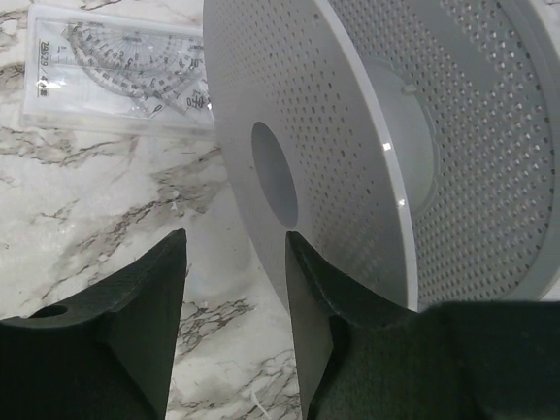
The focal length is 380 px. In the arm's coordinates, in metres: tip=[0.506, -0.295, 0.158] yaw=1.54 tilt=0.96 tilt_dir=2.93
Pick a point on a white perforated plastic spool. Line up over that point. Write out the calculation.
White perforated plastic spool: at (306, 142)
Where the gripper would land: (196, 227)
Gap right in the picture ≈ 0.020 m
Gap up in the picture ≈ 0.036 m
Picture right, in the arm's axes = (cos(yaw), sin(yaw)) = (cos(1.54), sin(1.54)) = (0.031, 1.000)
Picture up, in the arm's axes = (-sin(yaw), cos(yaw)) = (-1.000, 0.031)
Move = gap right × picture right + gap up × picture up = 0.020 × (0.031, 1.000) + 0.036 × (-1.000, 0.031) = (-0.035, 0.021) m
Target = tip + move = (0.506, -0.295) + (-0.035, 0.021) = (0.471, -0.274) m
Distance to move = √((-0.035)² + 0.021²) = 0.041 m
Lined up before the move (within 0.02 m)? 0.041 ≥ 0.02, so no
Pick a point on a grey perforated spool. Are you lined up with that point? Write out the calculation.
Grey perforated spool: at (444, 28)
Where the gripper would land: (196, 227)
Gap right in the picture ≈ 0.070 m
Gap up in the picture ≈ 0.078 m
Picture right, in the arm's axes = (cos(yaw), sin(yaw)) = (cos(1.54), sin(1.54)) = (0.031, 1.000)
Picture up, in the arm's axes = (-sin(yaw), cos(yaw)) = (-1.000, 0.031)
Move = gap right × picture right + gap up × picture up = 0.070 × (0.031, 1.000) + 0.078 × (-1.000, 0.031) = (-0.076, 0.072) m
Target = tip + move = (0.506, -0.295) + (-0.076, 0.072) = (0.430, -0.223) m
Distance to move = √((-0.076)² + 0.072²) = 0.105 m
Lined up (within 0.02 m)? 0.105 ≥ 0.02, so no
